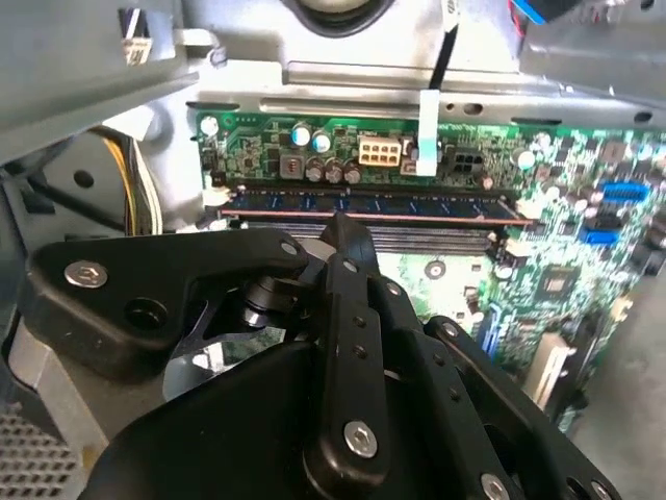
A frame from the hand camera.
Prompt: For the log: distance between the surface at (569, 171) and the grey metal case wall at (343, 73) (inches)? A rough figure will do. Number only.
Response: 5

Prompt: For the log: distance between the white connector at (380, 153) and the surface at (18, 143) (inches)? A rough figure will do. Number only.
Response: 5

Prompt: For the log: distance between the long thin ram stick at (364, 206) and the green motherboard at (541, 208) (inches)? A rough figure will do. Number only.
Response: 4

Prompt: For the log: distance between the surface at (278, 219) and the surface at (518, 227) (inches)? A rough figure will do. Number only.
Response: 5

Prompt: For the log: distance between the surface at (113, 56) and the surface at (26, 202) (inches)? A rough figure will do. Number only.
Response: 6

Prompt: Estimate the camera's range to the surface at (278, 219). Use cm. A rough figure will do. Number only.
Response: 20

